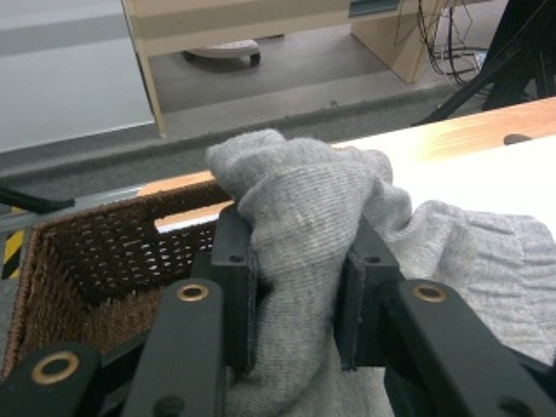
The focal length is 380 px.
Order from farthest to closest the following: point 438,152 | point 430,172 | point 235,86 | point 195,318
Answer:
point 235,86 → point 438,152 → point 430,172 → point 195,318

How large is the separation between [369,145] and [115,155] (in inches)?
46.85

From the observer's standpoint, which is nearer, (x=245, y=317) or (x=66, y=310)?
(x=245, y=317)

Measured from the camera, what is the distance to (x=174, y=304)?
2.64 inches

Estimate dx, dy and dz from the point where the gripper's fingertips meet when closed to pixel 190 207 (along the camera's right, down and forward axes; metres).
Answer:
(-0.077, -0.008, 0.203)

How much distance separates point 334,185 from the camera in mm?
88

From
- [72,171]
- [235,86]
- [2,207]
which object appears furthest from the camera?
[235,86]

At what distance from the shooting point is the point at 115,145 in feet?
4.847

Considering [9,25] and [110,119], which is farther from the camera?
[110,119]

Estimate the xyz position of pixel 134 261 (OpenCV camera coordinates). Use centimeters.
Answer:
(-13.2, 4.9, 33.8)

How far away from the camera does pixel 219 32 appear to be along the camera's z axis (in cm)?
136.5

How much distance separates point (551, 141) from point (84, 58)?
51.27 inches

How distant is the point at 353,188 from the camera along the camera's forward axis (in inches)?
3.61

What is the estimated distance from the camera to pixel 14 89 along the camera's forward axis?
1206mm

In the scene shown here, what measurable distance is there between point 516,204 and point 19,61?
1.392 m

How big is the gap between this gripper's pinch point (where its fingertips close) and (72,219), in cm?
23.3

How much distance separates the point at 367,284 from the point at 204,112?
1.665m

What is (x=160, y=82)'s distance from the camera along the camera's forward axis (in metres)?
1.806

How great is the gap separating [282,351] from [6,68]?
1464 millimetres

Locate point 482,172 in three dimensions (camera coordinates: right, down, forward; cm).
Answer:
(26.1, -4.6, 49.8)

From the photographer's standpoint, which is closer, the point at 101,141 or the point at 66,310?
the point at 66,310

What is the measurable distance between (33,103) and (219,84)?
81.6cm

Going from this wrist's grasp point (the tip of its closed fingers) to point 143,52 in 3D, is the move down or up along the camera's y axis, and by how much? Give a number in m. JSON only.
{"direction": "up", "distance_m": 0.554}

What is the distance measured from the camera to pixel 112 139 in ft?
4.815

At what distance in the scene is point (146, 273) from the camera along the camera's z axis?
354mm

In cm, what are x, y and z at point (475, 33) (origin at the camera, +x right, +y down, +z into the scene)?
(93.6, -83.2, 184.4)

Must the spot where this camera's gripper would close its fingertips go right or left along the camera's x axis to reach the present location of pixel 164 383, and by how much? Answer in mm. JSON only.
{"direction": "left", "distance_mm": 18}
